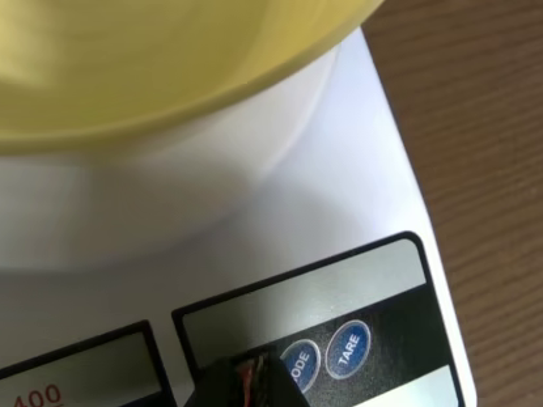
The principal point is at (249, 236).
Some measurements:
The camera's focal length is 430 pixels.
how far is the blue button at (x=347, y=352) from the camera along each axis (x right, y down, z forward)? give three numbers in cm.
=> 2.5, 3.0, 10.9
